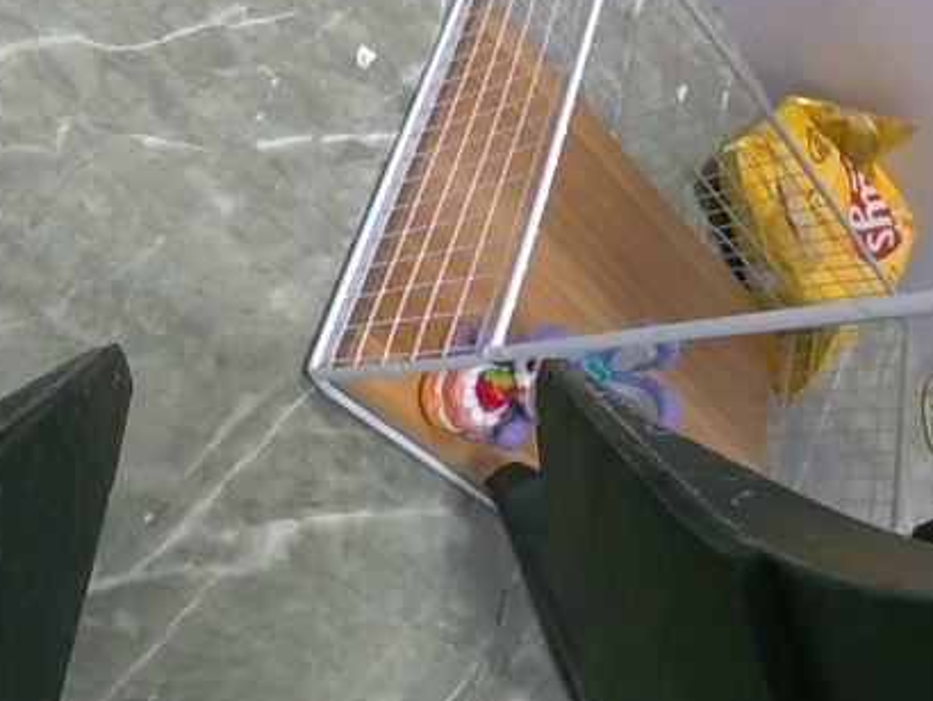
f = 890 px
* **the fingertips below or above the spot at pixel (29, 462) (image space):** above
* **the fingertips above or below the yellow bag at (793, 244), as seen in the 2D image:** below
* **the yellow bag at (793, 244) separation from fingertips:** 17.1 in
